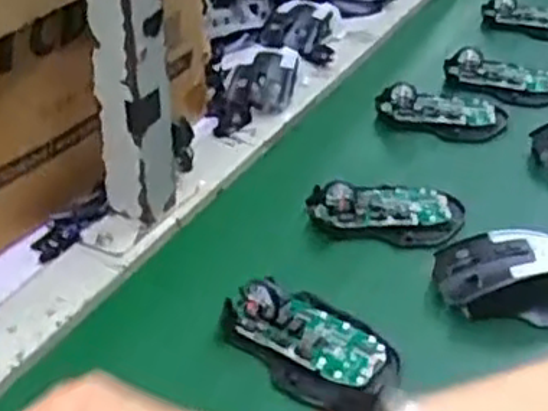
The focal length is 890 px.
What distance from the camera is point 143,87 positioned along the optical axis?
60.3 centimetres

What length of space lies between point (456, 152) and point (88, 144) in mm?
305

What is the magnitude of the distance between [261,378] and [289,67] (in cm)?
35.9

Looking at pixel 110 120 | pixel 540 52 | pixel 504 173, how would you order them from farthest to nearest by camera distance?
1. pixel 540 52
2. pixel 504 173
3. pixel 110 120

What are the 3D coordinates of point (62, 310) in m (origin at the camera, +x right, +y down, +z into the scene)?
(-0.137, 0.068, 0.587)

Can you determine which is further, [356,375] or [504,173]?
[504,173]

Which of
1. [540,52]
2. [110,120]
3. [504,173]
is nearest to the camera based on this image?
[110,120]

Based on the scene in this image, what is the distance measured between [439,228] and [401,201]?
1.48 inches

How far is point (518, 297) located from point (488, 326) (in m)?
0.03

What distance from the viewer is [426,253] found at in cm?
63.1

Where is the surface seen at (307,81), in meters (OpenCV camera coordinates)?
(0.032, -0.117, 0.835)

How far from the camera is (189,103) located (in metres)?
0.79

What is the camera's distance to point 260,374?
1.777ft

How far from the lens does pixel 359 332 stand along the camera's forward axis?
562 mm

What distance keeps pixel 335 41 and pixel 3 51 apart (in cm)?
44.1

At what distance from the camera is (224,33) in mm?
924

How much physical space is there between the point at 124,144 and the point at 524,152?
34.1 centimetres

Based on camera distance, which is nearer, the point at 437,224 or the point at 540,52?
the point at 437,224

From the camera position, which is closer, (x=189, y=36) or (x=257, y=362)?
(x=257, y=362)

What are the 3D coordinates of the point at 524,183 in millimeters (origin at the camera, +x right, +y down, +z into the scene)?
(202, -17, 717)

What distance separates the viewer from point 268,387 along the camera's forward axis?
1.751ft

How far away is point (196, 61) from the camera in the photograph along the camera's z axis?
76.1cm

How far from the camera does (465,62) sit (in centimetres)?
85.6
